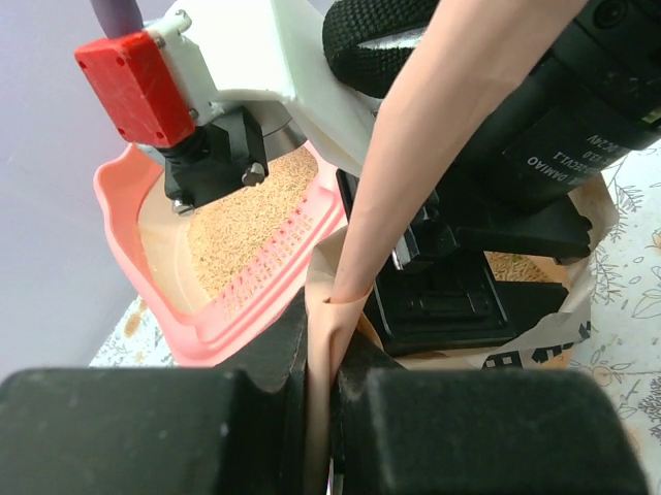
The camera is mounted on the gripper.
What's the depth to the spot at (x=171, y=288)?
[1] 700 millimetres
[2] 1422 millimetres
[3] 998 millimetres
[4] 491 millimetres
4

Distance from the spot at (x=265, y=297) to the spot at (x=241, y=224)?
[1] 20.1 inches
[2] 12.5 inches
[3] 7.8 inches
3

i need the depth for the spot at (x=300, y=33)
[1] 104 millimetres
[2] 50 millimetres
1

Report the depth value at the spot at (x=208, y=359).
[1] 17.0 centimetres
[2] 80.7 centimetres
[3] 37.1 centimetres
3

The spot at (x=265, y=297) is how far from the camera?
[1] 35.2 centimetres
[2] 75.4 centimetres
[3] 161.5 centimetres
1

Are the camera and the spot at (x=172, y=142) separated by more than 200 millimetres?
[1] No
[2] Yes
1

